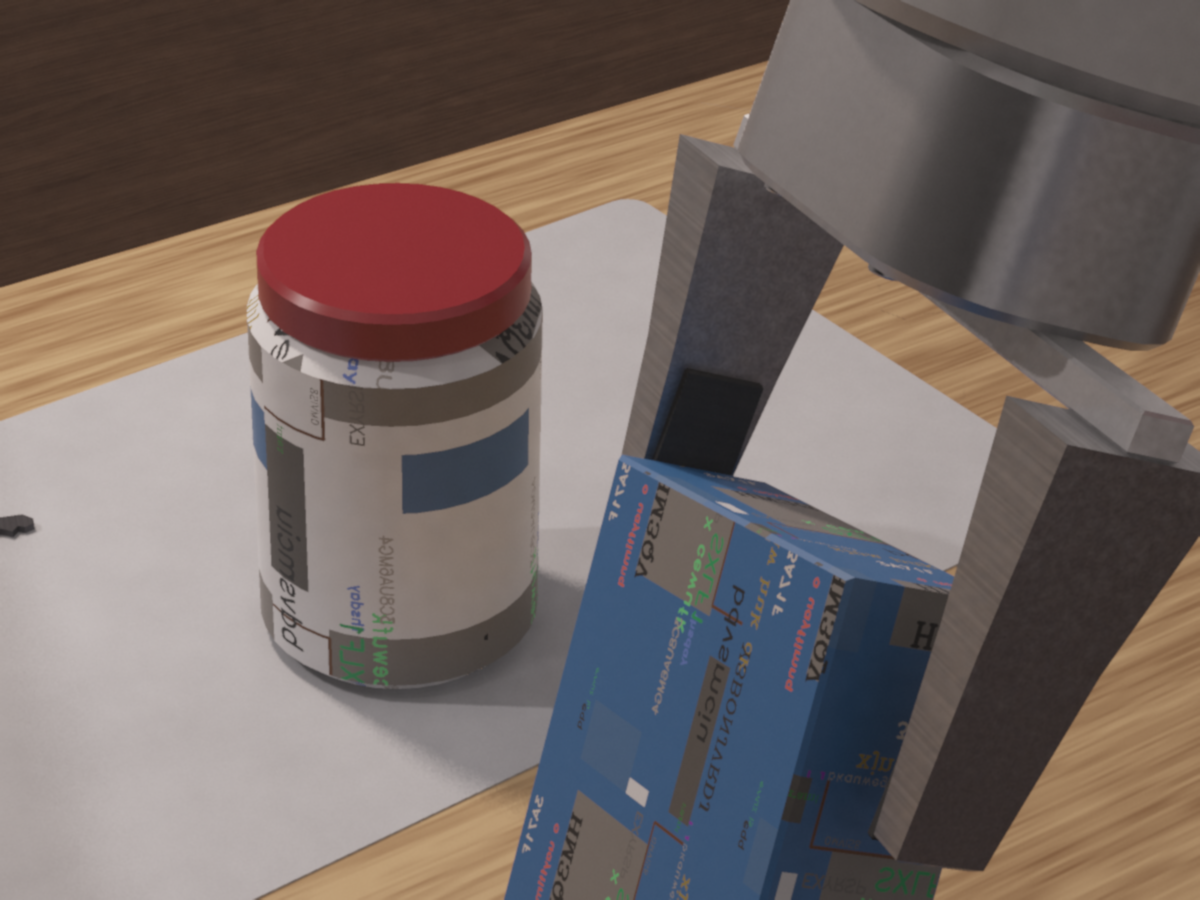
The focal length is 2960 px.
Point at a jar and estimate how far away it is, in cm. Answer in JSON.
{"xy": [396, 433], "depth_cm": 79.5}
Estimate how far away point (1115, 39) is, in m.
0.373
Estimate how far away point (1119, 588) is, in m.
0.376
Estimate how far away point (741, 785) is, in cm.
41.2
